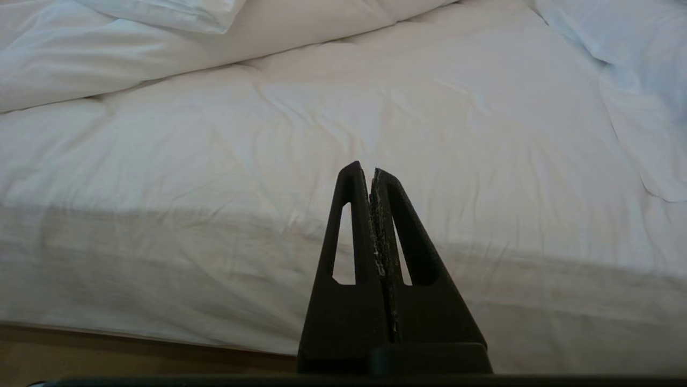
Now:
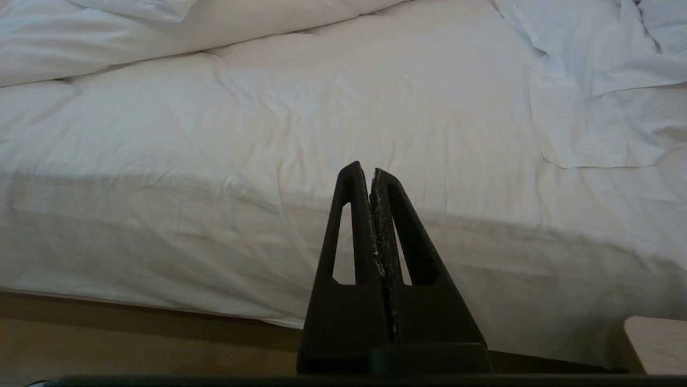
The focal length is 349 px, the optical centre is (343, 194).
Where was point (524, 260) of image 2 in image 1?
[626, 305]
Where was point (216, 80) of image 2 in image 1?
[261, 97]
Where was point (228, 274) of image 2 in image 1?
[284, 316]
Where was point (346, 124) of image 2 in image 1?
[418, 150]
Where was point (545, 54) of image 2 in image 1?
[609, 65]
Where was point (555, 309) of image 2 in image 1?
[653, 356]
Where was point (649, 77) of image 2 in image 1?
out of view
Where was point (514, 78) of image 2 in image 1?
[585, 94]
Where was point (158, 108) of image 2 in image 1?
[203, 131]
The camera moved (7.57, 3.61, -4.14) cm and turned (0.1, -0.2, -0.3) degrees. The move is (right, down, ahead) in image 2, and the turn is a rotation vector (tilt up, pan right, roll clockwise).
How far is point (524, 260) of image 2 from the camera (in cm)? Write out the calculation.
Same point in image 1: (626, 305)
Lens distortion: small
With the camera's turn undone = (626, 305) rotated by (-0.1, 0.2, 0.3) degrees = (628, 307)
Shift in x = 628 - 524 = 104 px
Pixels from centre = 628 - 343 = 285 px
Depth = (focal length * move right - pixels from centre * move ahead) / shift = (349 * 7.57 - 285 * (-4.14)) / 104 = (2641.93 - (-1179.9)) / 104 = 3821.83 / 104 = 36.7 cm
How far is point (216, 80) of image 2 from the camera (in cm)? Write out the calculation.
Same point in image 1: (261, 97)
Lens distortion: small
With the camera's turn undone = (261, 97) rotated by (-0.1, 0.2, 0.3) degrees = (263, 97)
Shift in x = 263 - 216 = 47 px
Pixels from centre = 263 - 343 = -80 px
Depth = (focal length * move right - pixels from centre * move ahead) / shift = (349 * 7.57 - (-80) * (-4.14)) / 47 = (2641.93 - 331.2) / 47 = 2310.73 / 47 = 49.2 cm
